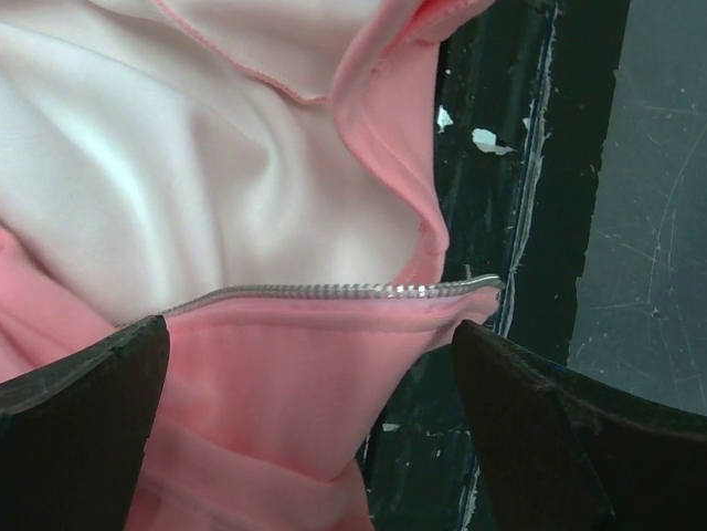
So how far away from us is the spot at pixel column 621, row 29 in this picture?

0.308 m

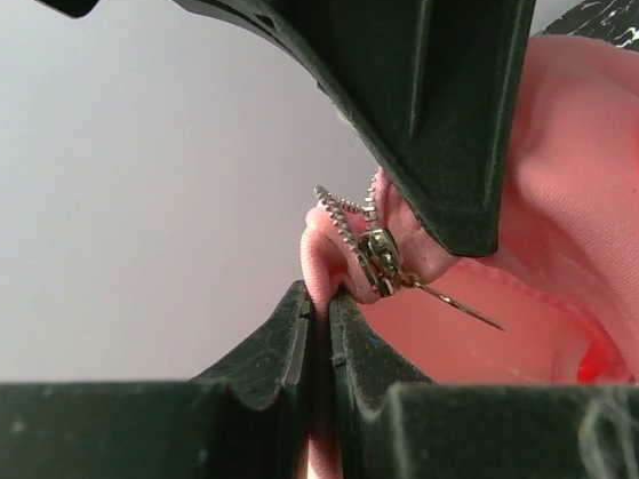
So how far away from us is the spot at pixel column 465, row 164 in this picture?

0.126 m

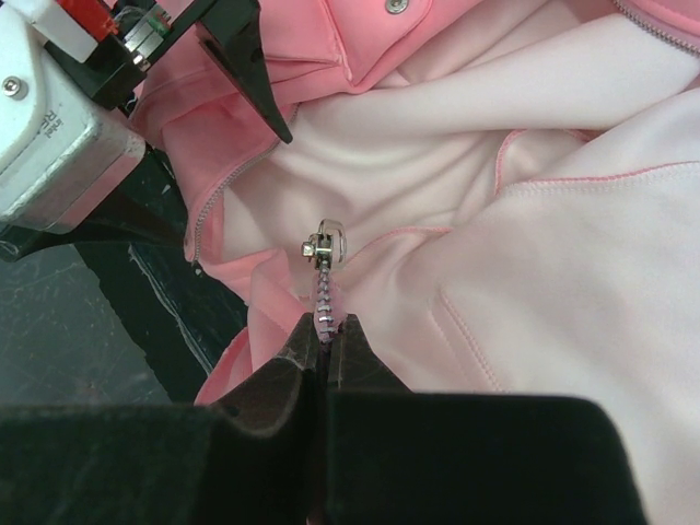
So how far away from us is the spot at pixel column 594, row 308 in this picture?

0.254 m

